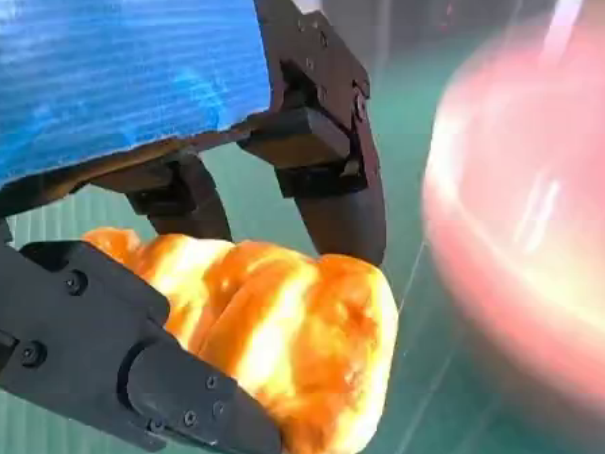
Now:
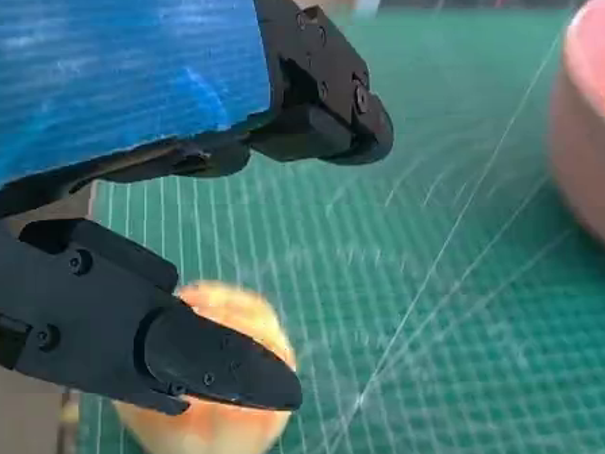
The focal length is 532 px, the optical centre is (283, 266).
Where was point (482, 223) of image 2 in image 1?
[410, 359]
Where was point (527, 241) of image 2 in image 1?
[472, 372]
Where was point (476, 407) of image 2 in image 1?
out of view
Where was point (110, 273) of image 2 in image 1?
on the gripper
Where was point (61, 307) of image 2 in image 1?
on the gripper
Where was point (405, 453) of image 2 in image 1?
out of view
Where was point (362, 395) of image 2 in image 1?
out of view
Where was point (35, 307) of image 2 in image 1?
on the gripper
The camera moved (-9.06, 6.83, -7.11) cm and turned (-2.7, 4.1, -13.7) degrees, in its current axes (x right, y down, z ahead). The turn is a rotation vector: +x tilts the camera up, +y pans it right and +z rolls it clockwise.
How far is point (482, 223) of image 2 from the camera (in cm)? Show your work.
In image 1: (410, 359)
Lens distortion: small
With the camera's turn undone = (410, 359) rotated by (2.7, -4.1, 13.7) degrees = (348, 355)
Disparity in x = 348 - 482 = -134 px
Pixels from centre = 348 - 283 = 65 px
Depth = (focal length * move right - pixels from centre * move ahead) / disparity = (532 * (-9.06) - 65 * (-7.11)) / (-134) = (-4819.92 - (-462.15)) / (-134) = -4357.77 / (-134) = 32.5 cm
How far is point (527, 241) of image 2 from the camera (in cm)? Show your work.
In image 1: (472, 372)
Lens distortion: small
With the camera's turn undone = (472, 372) rotated by (2.7, -4.1, 13.7) degrees = (402, 380)
Disparity in y = 380 - 241 = 139 px
Pixels from centre = 380 - 266 = 114 px
Depth = (focal length * move down - pixels from centre * move ahead) / disparity = (532 * 6.83 - 114 * (-7.11)) / 139 = (3633.56 - (-810.54)) / 139 = 4444.1 / 139 = 32.0 cm
